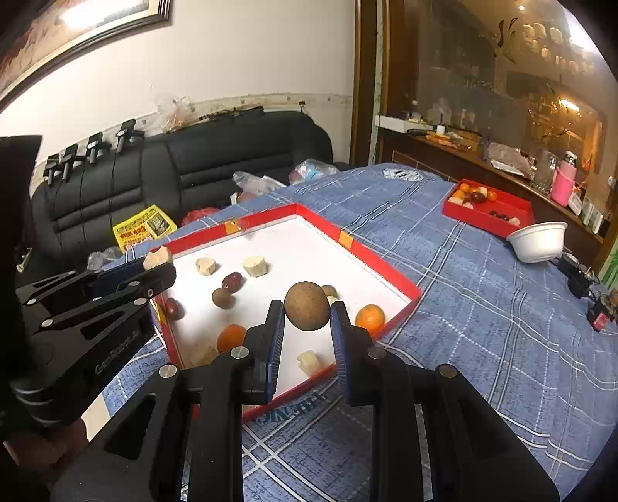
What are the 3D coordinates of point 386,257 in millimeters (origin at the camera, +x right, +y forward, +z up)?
(120, 339, -8)

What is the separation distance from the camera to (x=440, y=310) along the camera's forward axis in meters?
0.254

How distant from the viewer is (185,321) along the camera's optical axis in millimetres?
233

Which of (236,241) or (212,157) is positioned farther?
(212,157)

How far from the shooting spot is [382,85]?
992 mm

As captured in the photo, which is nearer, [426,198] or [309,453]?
[309,453]

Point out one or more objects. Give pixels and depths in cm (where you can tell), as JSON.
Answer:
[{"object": "blue checked cloth", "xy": [483, 308], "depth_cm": 25.1}, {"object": "white bowl", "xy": [537, 240]}, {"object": "round brown fruit", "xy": [307, 306], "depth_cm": 11.1}, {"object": "dark red fruit", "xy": [232, 281], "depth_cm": 26.9}, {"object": "smaller red tray", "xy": [518, 210]}]

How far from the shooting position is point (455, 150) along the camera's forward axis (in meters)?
0.747

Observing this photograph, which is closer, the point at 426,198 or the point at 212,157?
the point at 426,198

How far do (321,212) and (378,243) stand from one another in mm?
128

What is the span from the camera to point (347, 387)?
6.5 cm

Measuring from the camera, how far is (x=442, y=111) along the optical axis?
0.840 meters

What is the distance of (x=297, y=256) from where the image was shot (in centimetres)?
33.1

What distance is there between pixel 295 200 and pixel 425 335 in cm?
34.6

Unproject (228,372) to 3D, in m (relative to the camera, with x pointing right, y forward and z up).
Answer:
(-0.025, 0.066, -0.038)

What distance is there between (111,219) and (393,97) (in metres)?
1.553

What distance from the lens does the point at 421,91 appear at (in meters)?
0.984

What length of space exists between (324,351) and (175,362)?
5.67 inches
